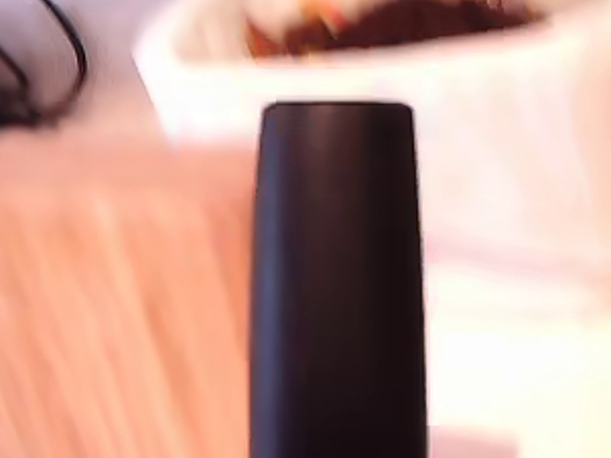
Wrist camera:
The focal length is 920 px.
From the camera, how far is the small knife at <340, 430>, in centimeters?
Its depth is about 9.7 cm.
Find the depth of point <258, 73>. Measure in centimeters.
38.5 cm.
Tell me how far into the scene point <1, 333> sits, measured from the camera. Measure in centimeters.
It's roughly 20.8 cm from the lens.
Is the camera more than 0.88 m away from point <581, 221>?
No
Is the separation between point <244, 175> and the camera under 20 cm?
Yes
